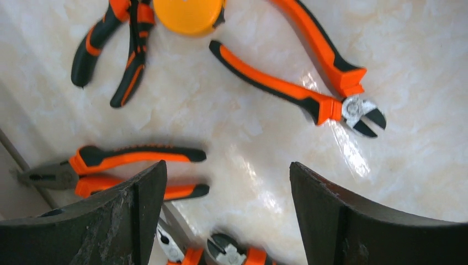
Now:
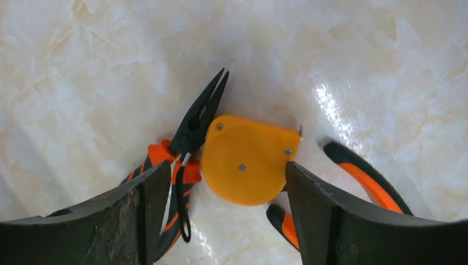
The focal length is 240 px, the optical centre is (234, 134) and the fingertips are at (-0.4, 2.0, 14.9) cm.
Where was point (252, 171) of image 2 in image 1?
out of view
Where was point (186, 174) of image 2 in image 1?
[139, 13]
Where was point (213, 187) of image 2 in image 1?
[164, 19]
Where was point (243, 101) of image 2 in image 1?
out of view
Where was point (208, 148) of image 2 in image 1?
out of view
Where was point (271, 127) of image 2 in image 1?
out of view
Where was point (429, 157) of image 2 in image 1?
out of view
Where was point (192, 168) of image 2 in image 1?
[144, 6]
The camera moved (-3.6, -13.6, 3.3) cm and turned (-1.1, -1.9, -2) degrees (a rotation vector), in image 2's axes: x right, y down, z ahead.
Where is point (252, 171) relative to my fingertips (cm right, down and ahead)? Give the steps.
In image 1: out of view, so can't triangulate
Estimated depth ≈ 15.5 cm
Right of the camera = (x - centre x) · depth / focal length = (252 - 234) · 15.5 / 240 = 1.2 cm
Down from the camera = (y - centre y) · depth / focal length = (171 - 134) · 15.5 / 240 = 2.4 cm
Offset = (right, down, depth) - fingertips = (1.2, 2.4, 15.5) - (-0.4, 2.0, 14.9) = (1.6, 0.4, 0.6) cm
Between the fingers? yes
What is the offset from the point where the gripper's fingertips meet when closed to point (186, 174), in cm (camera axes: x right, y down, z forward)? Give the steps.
In image 1: (139, 13)
Lens distortion: small
With the camera's turn undone = (139, 13) rotated by (1.1, 1.9, 2) degrees = (152, 6)
Parallax in y = 6 - 174 = -168 px
Pixels from centre = 6 - 134 = -128 px
Depth = (focal length · move down - pixels from centre · move ahead) / parallax = (240 · (-13.6) - (-128) · 3.3) / (-168) = (-3264 - (-422.4)) / (-168) = -2841.6 / (-168) = 16.9 cm
Right of the camera = (x - centre x) · depth / focal length = (186 - 234) · 16.9 / 240 = -3.4 cm
Down from the camera = (y - centre y) · depth / focal length = (174 - 134) · 16.9 / 240 = 2.8 cm
Offset = (right, down, depth) - fingertips = (-3.4, 2.8, 16.9) - (-0.4, 2.0, 14.9) = (-3.0, 0.8, 2.0) cm
Between the fingers? no
